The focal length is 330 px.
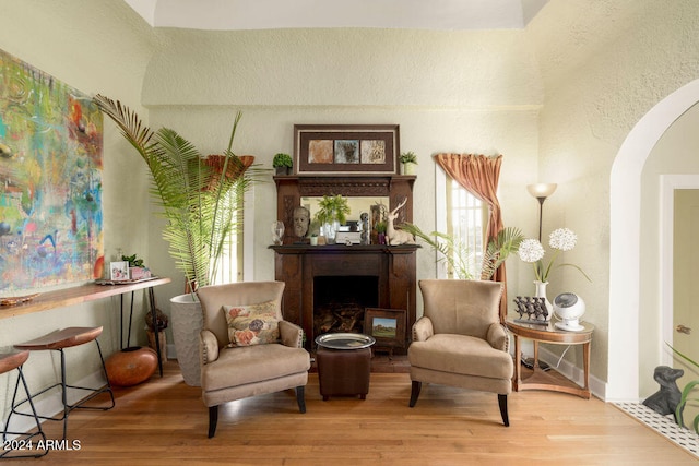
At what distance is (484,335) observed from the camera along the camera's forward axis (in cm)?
323

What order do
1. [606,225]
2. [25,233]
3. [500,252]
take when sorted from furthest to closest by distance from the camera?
[500,252]
[606,225]
[25,233]

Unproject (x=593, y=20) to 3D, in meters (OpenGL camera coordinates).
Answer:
(2.29, 2.00, -3.13)

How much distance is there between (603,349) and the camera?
3.18m

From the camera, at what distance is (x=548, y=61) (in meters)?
3.86

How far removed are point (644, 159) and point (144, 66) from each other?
5.50 m

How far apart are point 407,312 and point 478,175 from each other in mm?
1970

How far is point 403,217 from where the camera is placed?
4.32m

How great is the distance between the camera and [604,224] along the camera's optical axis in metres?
3.22

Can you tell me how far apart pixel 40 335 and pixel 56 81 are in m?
2.22

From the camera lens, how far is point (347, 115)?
14.3 ft

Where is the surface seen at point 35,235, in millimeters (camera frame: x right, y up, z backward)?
(-2606, -18, -2766)

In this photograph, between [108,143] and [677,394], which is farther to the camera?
[108,143]

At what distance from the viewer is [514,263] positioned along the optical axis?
436 cm

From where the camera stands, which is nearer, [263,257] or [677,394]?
[677,394]

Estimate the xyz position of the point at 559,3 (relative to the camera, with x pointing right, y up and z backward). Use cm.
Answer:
(208, 227, -330)

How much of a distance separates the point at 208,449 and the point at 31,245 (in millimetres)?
2181

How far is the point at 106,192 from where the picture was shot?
11.9ft

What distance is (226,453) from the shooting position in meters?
2.35

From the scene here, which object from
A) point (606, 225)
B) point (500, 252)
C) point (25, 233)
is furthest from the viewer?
point (500, 252)

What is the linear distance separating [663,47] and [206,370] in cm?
439

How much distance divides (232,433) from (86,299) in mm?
1588

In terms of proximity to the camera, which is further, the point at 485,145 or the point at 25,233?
the point at 485,145
